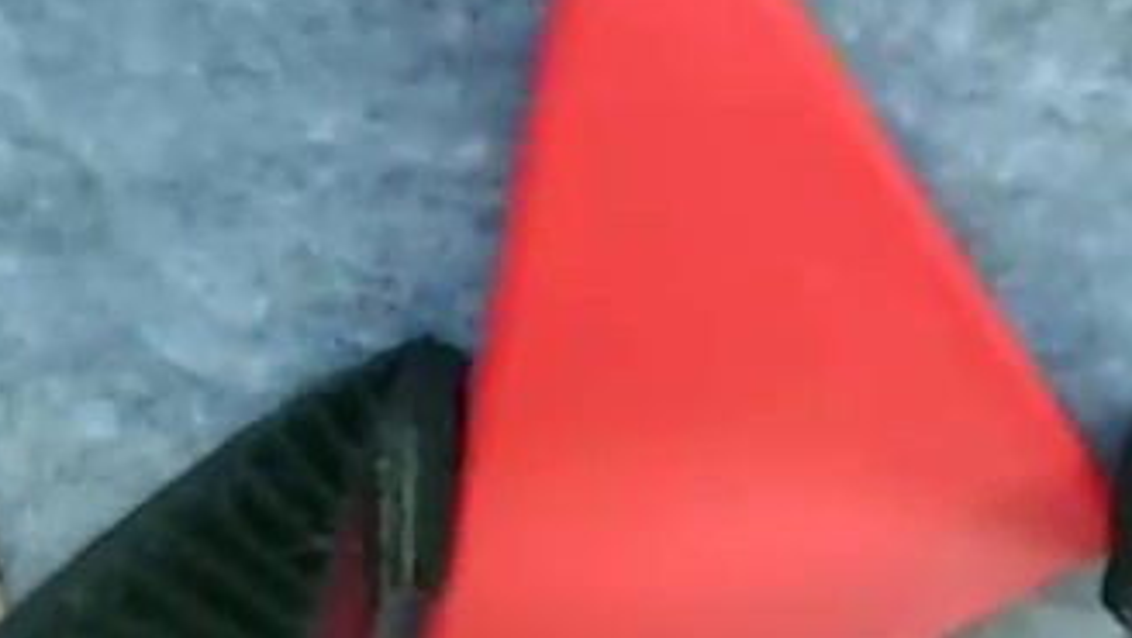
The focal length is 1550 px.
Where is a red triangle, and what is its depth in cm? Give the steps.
Position in the image: (771, 453)
Opposite edges: (495, 327), (1083, 446)
Apparent span = √((1083 − 495)² + (446 − 327)²) = 600 px
Real span ≈ 4.1 cm
Distance from the camera = focal length × real span / apparent span = 1550 × 4.1 / 600 = 10.6 cm
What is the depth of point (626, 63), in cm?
9.6
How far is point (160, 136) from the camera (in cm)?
10.7
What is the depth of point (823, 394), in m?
0.105
